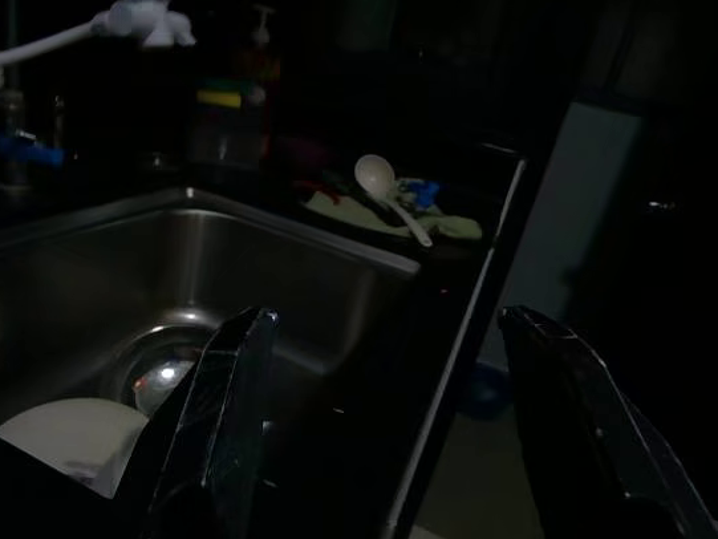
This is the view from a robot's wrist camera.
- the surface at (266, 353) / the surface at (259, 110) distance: 0.84 meters
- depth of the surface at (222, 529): 0.07 meters
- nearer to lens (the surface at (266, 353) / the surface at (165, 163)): The surface at (266, 353)
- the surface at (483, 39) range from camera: 0.92 meters
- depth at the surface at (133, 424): 0.50 meters
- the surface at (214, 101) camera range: 0.84 meters
